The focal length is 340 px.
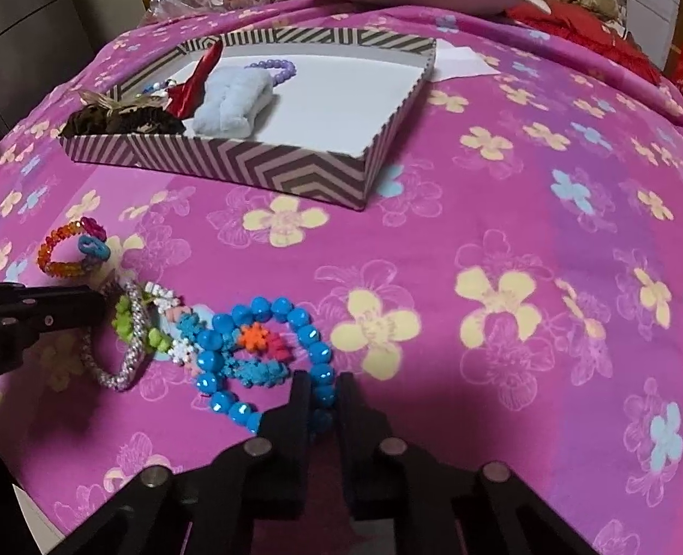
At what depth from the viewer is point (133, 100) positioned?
25.1 cm

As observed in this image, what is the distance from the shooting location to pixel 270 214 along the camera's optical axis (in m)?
0.185

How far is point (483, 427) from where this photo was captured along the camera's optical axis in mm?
117

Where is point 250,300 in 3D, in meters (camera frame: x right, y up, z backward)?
(-0.043, -0.011, -0.155)

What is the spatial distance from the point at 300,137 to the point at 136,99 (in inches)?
7.49

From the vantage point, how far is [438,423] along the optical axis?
120 millimetres

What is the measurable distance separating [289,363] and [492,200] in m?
0.148

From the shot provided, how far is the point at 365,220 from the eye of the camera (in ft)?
0.585

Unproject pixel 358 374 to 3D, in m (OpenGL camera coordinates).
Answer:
(0.007, -0.039, -0.133)

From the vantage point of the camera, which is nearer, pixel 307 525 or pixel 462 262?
pixel 307 525

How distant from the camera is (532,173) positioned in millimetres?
199

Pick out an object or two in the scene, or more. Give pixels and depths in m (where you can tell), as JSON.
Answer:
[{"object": "orange bead bracelet", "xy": [59, 255]}, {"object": "striped box", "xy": [277, 171], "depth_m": 0.176}, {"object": "blue bead bracelet", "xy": [321, 353]}, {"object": "silver sparkly bracelet", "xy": [125, 353]}]

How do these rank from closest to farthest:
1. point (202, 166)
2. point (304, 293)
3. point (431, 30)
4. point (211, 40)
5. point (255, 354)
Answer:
1. point (255, 354)
2. point (304, 293)
3. point (202, 166)
4. point (211, 40)
5. point (431, 30)

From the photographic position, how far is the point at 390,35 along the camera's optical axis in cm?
27.0

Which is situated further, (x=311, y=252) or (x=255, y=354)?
(x=311, y=252)

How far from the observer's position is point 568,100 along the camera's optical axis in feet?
0.907

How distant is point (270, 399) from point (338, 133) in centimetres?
18.2

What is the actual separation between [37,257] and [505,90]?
1.462 ft
